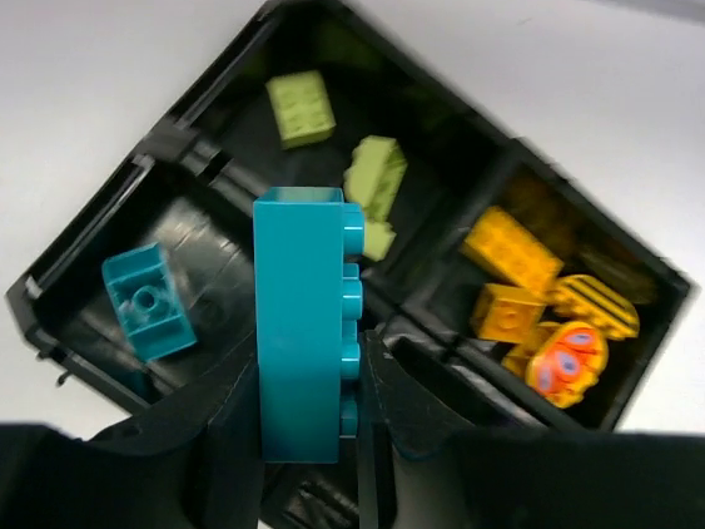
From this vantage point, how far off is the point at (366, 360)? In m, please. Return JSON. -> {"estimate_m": 0.11}
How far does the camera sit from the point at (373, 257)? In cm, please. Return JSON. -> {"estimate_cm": 30}
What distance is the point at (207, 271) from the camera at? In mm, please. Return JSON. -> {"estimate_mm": 310}
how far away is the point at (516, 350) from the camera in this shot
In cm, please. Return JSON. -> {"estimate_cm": 34}
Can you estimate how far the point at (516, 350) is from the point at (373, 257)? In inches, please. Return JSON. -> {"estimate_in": 5}
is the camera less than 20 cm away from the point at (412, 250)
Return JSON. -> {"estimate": false}
